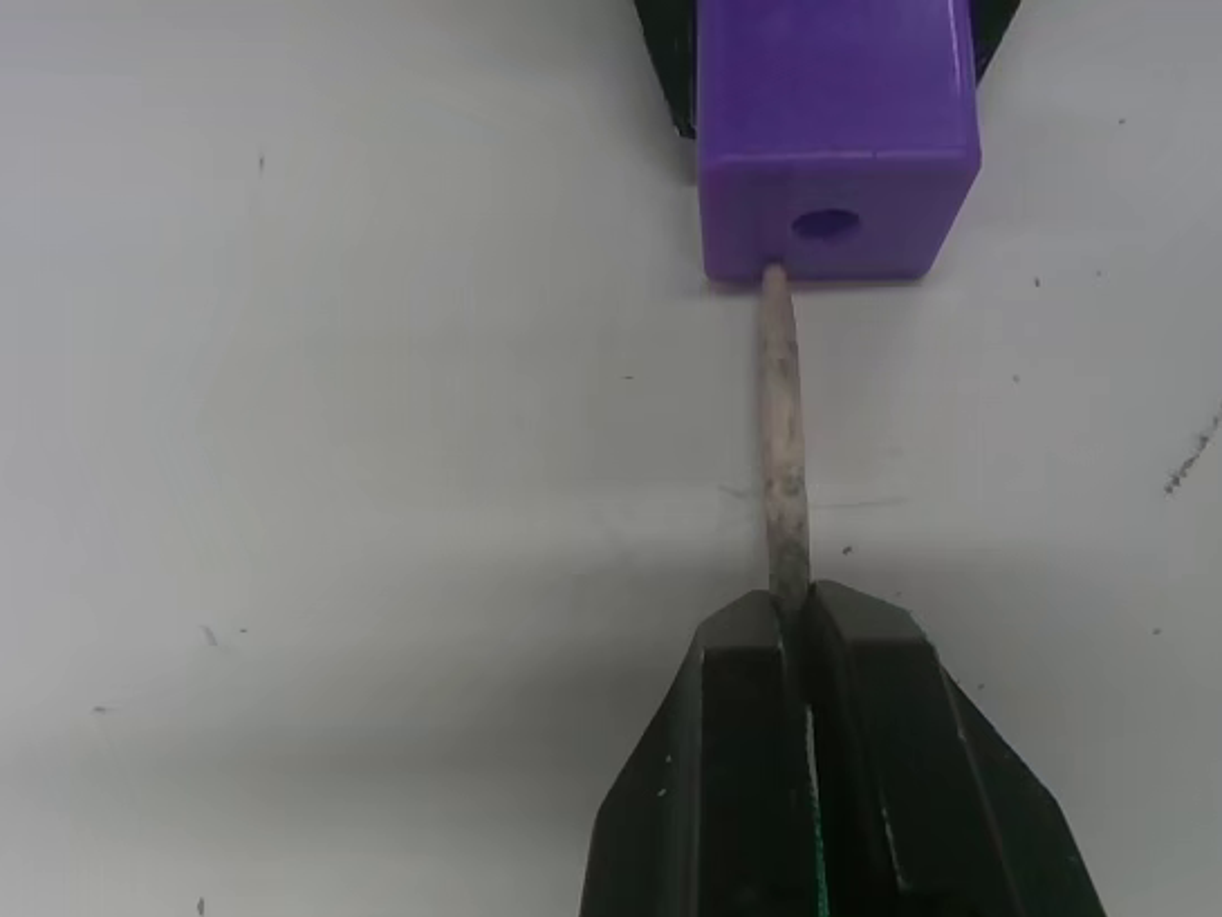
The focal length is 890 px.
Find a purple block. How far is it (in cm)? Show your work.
Position in the image: (837, 124)
Endpoints: (698, 141), (978, 141)
Size in the image = 978 - 698 = 280 px
Actual size ≈ 2.8 cm
Depth = focal length × actual size / size in the image = 890 × 2.8 / 280 = 8.9 cm
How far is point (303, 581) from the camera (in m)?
0.11
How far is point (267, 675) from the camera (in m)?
0.11
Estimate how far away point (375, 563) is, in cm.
11.3
